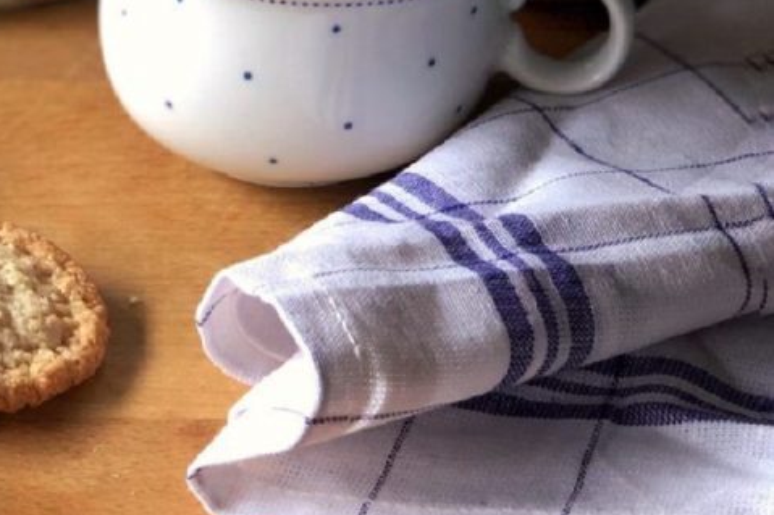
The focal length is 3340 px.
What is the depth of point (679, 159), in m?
0.743
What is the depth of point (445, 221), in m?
0.710
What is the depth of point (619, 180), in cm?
72.9
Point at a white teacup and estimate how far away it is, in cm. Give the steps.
Location: (330, 58)
Opposite edges: (107, 63), (626, 49)
Apparent size = √((626 - 107)² + (63 - 49)²) = 519 px
True size ≈ 11.7 cm
Depth = focal length · true size / apparent size = 3340 · 11.7 / 519 = 75.3 cm
